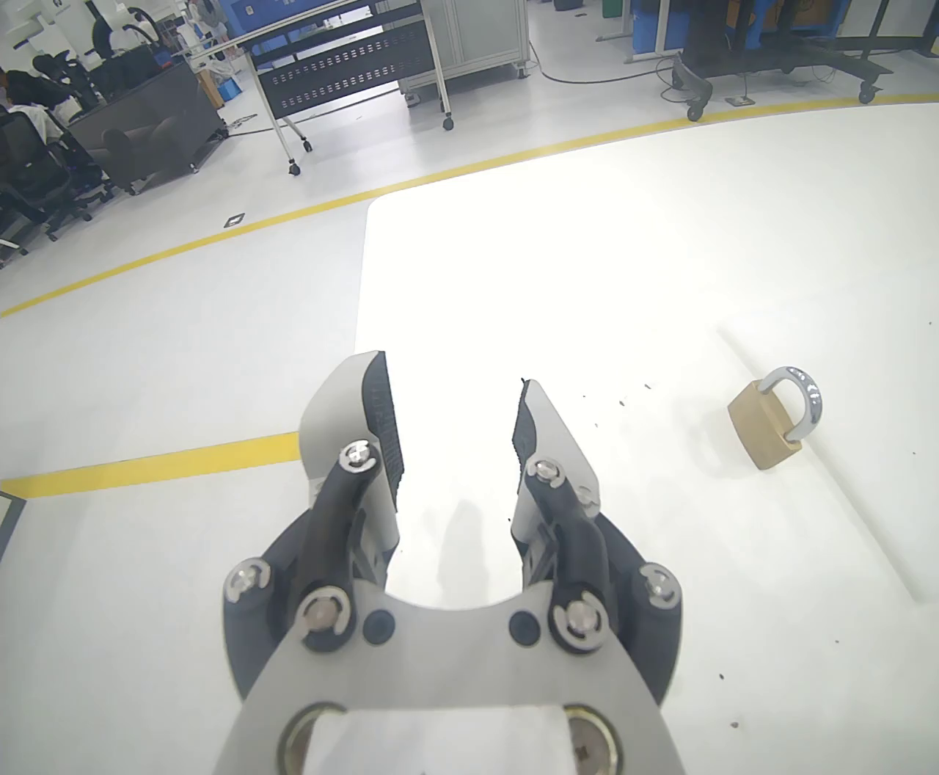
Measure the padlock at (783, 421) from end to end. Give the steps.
Physical span ~ 4.5 cm
Opposite edges: (758, 379), (800, 449)
Apparent span = sqrt((800 - 758)**2 + (449 - 379)**2) = 82 px
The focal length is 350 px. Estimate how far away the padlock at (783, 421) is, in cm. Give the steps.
Distance from the camera = focal length * physical span / apparent span = 350 * 4.5 / 82 = 19.2 cm
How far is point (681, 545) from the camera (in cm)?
19.3
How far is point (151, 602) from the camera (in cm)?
89.2
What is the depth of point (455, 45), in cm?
221.1
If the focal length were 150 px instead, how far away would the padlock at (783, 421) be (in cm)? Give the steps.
Distance from the camera = focal length * physical span / apparent span = 150 * 4.5 / 82 = 8.2 cm
